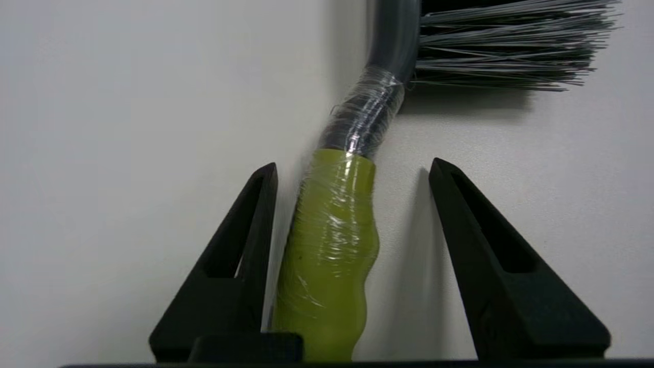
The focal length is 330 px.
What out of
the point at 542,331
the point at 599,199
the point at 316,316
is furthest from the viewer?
the point at 599,199

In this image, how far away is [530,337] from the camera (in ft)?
0.212

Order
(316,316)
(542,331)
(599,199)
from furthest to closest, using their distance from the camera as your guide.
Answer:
1. (599,199)
2. (316,316)
3. (542,331)

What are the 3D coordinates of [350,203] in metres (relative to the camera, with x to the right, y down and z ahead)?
(0.006, 0.004, 0.097)

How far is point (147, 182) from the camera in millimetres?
134

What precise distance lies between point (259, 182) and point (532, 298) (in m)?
0.083

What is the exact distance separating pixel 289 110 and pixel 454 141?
0.067m

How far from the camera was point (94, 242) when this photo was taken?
13.1cm

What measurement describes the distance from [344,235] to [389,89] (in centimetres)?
5.1

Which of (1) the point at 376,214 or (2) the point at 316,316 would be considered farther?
(1) the point at 376,214

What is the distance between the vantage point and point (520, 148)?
0.125 m

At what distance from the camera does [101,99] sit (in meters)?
0.142

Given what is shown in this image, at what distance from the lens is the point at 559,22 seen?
11.5cm

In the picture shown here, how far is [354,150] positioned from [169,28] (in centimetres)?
10.9

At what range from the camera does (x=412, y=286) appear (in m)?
0.122

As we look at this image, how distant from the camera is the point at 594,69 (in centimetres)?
12.7

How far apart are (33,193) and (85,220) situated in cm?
2.6

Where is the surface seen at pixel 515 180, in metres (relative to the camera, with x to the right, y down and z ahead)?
(0.069, -0.003, 0.123)

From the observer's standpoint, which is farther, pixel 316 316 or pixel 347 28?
pixel 347 28

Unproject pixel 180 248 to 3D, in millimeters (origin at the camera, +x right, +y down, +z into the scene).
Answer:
(-59, 24, 128)

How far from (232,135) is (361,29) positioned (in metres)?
0.071

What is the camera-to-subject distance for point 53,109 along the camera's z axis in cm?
14.3

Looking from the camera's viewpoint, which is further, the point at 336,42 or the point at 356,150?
the point at 336,42
